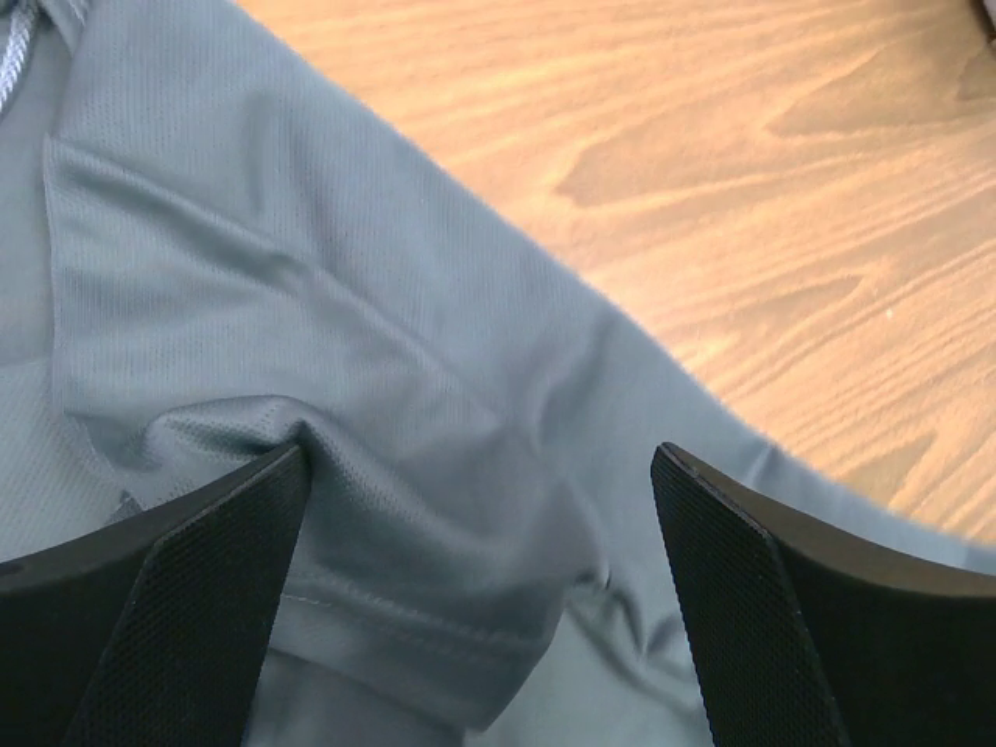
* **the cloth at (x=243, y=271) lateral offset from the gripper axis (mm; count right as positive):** -64
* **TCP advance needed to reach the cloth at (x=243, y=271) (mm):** 47
